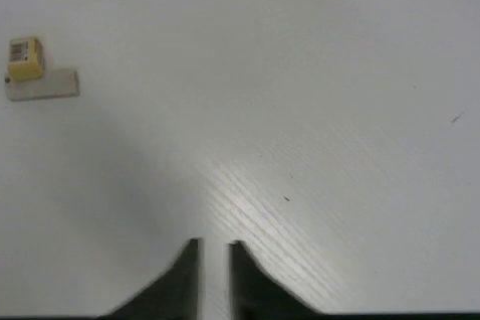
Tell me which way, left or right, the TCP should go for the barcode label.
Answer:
left
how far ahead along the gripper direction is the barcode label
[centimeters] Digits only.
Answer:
19.0
